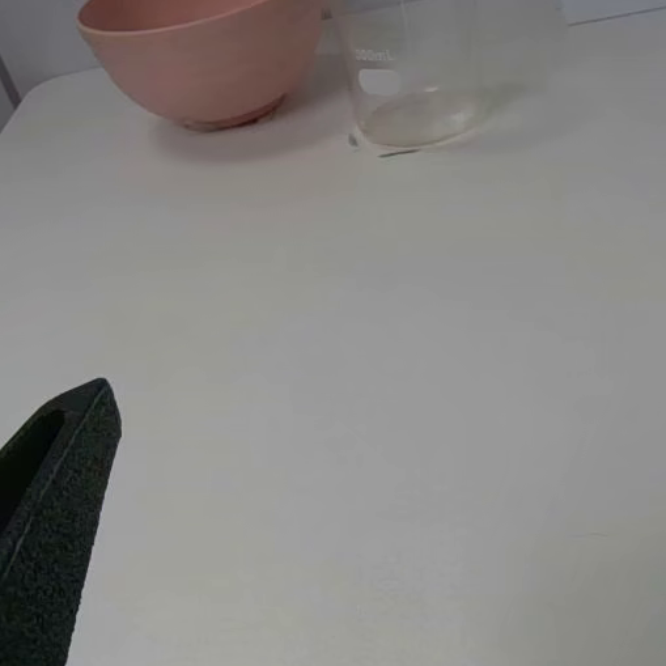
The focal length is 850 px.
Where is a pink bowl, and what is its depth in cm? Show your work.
Location: (203, 33)
Endpoints: (92, 47), (314, 47)
Size in the image = 314 - 92 = 222 px
True size ~ 12.5 cm
Depth = focal length * true size / size in the image = 850 * 12.5 / 222 = 47.9 cm
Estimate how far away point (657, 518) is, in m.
0.26
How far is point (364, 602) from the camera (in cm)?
25.8
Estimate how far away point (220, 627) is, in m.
0.26
